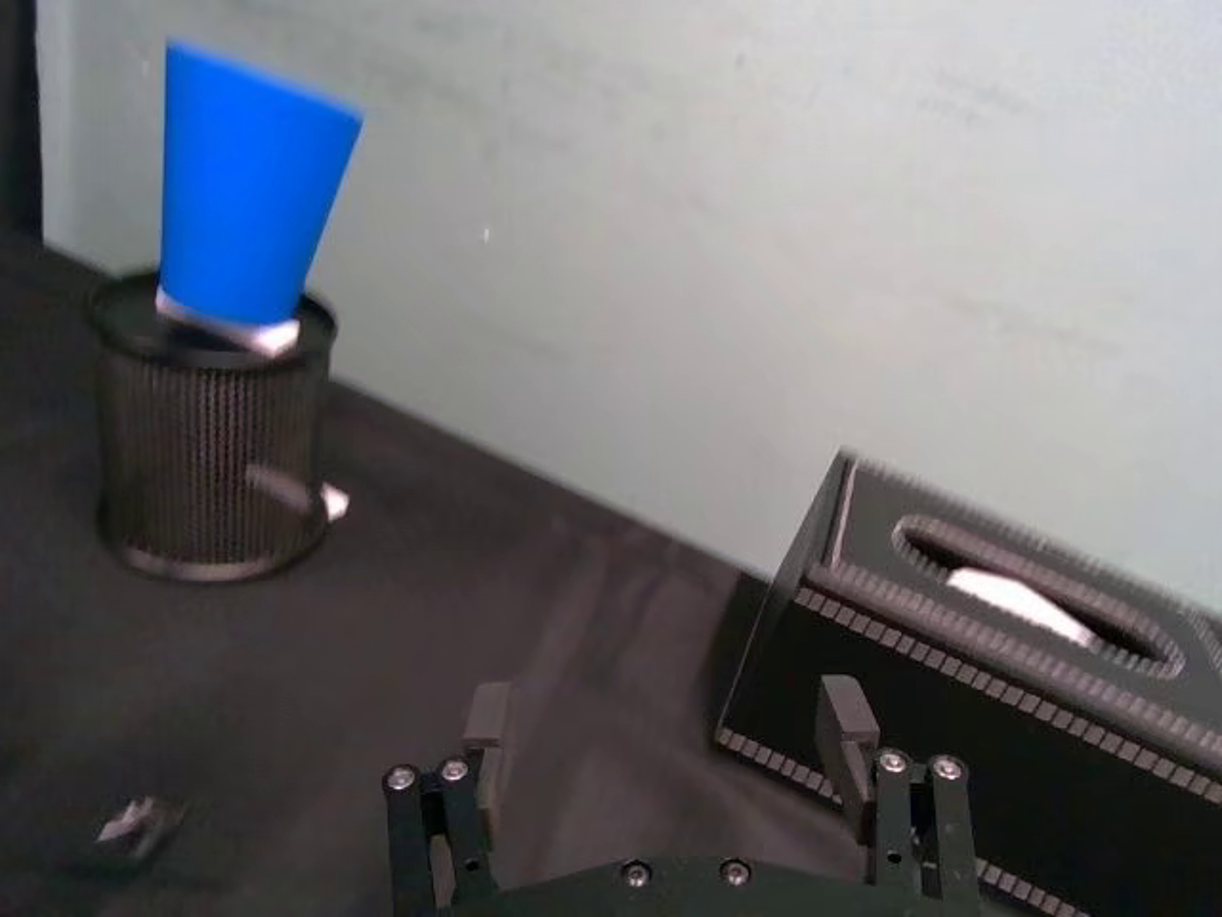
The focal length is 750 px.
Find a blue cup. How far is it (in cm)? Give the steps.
Location: (251, 180)
Edges: (192, 322), (268, 74)
Apparent size = √((268 - 192)² + (322 - 74)²) = 259 px
True size ≈ 8.7 cm
Depth = focal length × true size / apparent size = 750 × 8.7 / 259 = 25.2 cm
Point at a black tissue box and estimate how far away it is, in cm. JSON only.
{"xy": [993, 648], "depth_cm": 25.1}
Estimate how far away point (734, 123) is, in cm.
61.9
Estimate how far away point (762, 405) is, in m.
0.703
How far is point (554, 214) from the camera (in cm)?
69.5
